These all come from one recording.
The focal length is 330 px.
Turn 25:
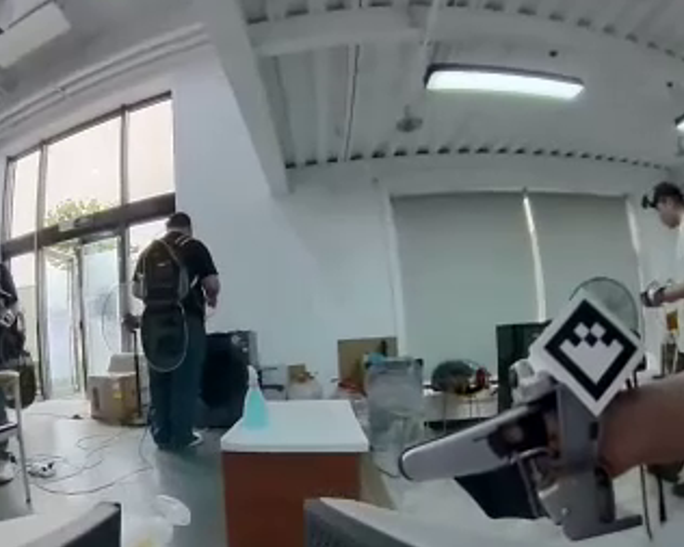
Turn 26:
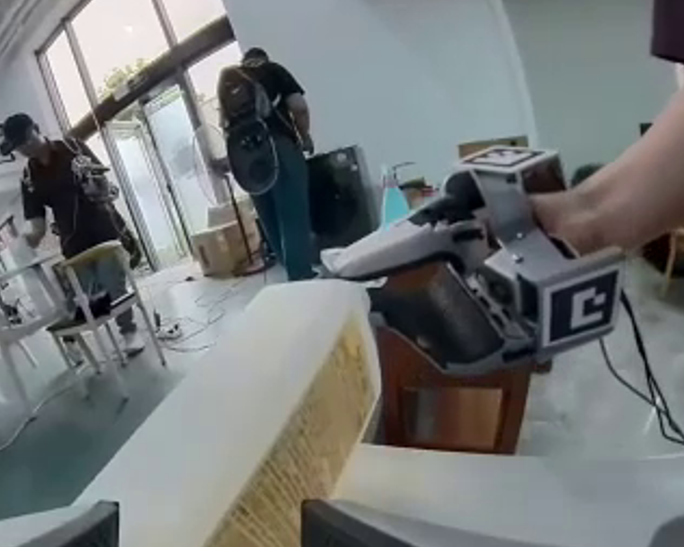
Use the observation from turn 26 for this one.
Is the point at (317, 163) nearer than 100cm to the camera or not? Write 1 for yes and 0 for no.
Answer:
0
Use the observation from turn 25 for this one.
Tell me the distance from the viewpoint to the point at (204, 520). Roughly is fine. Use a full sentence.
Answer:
Measured from the camera, the point at (204, 520) is 104cm away.
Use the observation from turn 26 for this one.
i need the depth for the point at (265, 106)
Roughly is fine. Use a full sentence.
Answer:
Looking through the camera, the point at (265, 106) is about 190cm away.
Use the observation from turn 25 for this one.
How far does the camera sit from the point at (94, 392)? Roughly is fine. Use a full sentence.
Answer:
The point at (94, 392) appears at a camera distance of 258cm.
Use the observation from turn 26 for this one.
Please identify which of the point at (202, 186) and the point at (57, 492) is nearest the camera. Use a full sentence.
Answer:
Weighing the point at (202, 186) against the point at (57, 492) for camera distance, the nearer is the point at (57, 492).
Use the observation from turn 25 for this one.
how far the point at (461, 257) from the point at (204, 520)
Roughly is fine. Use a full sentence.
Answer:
The direct distance between the point at (461, 257) and the point at (204, 520) works out to 368cm.
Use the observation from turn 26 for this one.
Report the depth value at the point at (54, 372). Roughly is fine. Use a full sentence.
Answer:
The range from the camera to the point at (54, 372) is 153cm.
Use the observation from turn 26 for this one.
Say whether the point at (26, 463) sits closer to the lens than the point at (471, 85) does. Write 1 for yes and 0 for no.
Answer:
1
